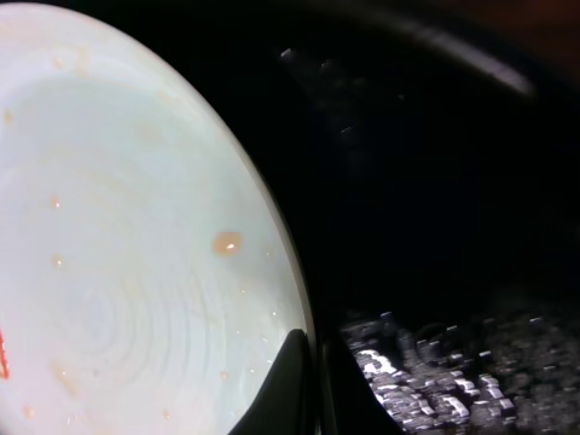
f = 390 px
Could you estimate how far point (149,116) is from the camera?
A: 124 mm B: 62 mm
A
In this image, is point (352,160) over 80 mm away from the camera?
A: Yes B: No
A
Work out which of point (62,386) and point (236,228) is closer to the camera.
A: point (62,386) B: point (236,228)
B
